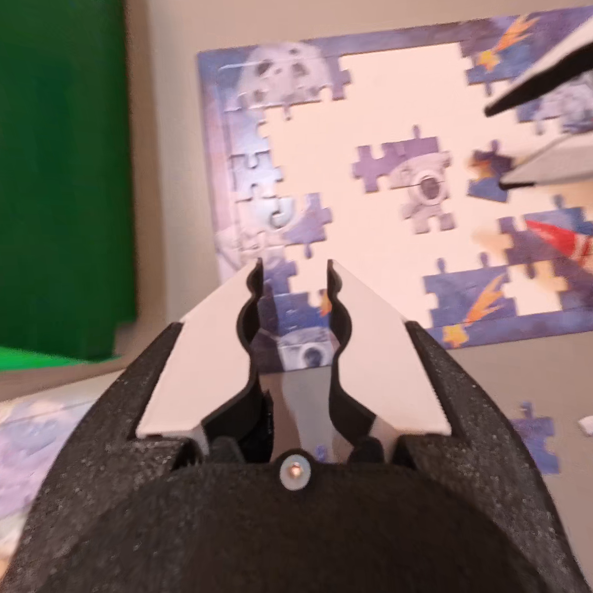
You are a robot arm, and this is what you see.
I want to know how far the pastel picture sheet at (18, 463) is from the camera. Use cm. 16.7
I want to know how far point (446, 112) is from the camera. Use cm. 18.2
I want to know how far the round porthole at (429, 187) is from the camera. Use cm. 17.8
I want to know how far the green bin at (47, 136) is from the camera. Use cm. 10.7
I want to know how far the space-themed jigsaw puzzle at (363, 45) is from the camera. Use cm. 18.6
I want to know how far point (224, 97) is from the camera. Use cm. 18.5
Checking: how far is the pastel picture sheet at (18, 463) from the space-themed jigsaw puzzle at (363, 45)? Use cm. 33.7
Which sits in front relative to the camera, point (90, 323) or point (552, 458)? point (90, 323)
